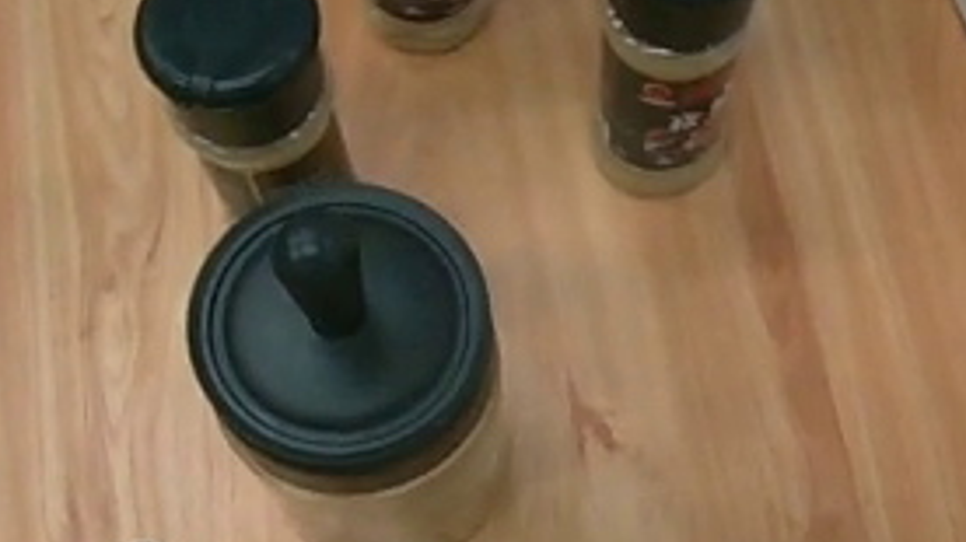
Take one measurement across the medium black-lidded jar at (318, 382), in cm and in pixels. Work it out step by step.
Actual span ≈ 5.8 cm
Opposite edges: (209, 402), (498, 350)
Span in the image = √((498 - 209)² + (402 - 350)²) = 294 px
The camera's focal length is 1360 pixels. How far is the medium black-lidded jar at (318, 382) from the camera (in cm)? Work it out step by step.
Distance = focal length × actual span / span in the image = 1360 × 5.8 / 294 = 26.8 cm
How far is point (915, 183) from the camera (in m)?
0.41
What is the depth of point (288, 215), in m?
0.28
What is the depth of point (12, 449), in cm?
37.5
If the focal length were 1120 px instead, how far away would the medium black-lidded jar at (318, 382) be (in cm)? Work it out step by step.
Distance = focal length × actual span / span in the image = 1120 × 5.8 / 294 = 22.1 cm
